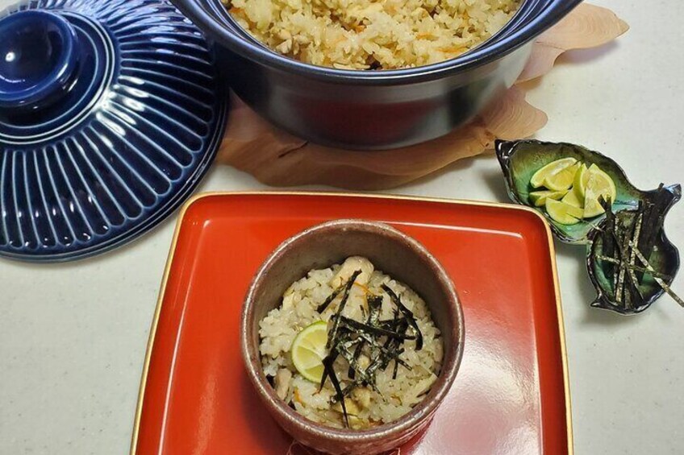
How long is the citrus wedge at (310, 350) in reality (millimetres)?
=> 30 millimetres
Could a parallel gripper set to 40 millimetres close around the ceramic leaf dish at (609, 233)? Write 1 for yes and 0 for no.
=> 0
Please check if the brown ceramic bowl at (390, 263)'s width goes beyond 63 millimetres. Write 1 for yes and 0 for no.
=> 1
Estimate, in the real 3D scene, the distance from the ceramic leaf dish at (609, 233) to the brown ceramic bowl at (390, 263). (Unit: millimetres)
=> 146 millimetres
